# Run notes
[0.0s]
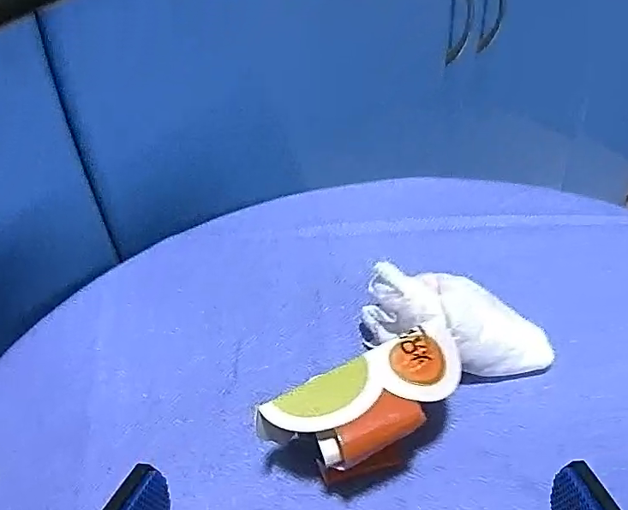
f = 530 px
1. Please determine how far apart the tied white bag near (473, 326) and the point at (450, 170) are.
Approx. 39.3 cm.
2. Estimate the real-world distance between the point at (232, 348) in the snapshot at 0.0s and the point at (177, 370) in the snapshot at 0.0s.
Approx. 2.6 cm.
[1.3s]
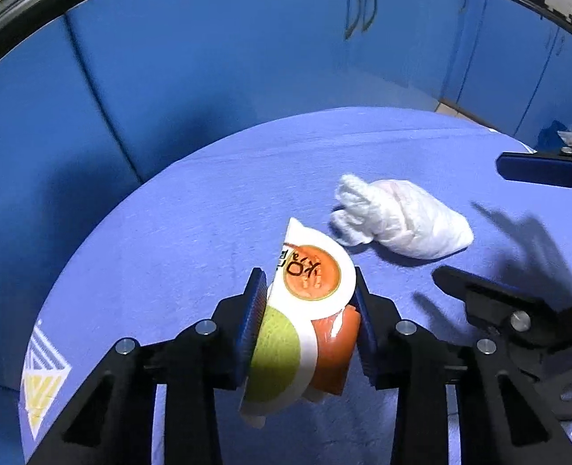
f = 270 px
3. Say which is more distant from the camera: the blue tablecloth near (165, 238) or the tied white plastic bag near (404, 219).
The blue tablecloth.
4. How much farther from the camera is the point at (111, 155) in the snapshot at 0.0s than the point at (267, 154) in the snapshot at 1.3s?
10.9 cm.
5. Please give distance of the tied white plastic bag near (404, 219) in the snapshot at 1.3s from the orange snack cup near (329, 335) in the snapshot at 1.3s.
Approx. 6.8 cm.
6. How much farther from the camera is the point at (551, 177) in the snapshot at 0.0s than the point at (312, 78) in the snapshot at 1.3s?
43.9 cm.
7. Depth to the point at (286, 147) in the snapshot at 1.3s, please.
Approx. 19.4 cm.
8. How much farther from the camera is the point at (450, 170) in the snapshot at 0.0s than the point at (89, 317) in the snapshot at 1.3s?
43.5 cm.
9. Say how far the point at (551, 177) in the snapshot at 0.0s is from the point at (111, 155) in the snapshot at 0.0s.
Approx. 67.9 cm.
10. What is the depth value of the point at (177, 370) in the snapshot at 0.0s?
Approx. 22.1 cm.
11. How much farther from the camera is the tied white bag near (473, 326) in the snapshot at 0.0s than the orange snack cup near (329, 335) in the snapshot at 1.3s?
10.8 cm.
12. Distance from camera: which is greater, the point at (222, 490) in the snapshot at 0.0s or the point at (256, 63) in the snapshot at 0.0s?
The point at (256, 63) in the snapshot at 0.0s.
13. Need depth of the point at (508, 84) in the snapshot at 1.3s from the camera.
Approx. 84.2 cm.
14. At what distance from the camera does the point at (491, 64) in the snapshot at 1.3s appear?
Approx. 84.1 cm.
